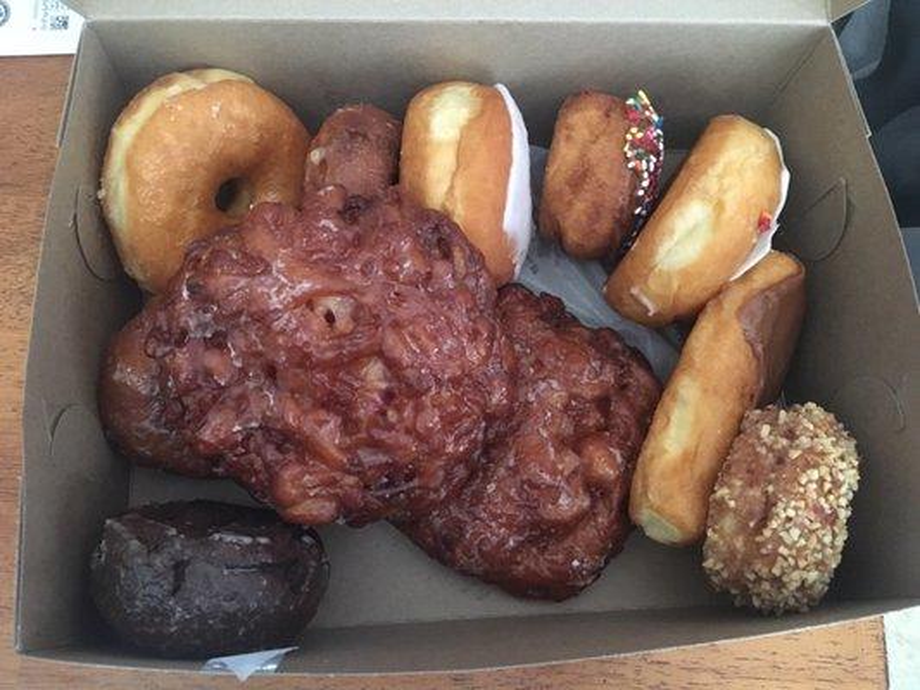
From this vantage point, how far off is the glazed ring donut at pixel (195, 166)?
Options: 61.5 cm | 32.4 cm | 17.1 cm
61.5 cm

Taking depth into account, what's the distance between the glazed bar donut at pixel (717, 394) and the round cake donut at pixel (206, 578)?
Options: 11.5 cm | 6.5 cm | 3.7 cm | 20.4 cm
20.4 cm

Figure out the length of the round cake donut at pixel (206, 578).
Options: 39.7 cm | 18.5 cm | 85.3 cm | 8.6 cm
8.6 cm

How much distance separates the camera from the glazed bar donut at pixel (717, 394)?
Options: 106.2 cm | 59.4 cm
59.4 cm

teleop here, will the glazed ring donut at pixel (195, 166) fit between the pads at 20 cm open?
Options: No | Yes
Yes

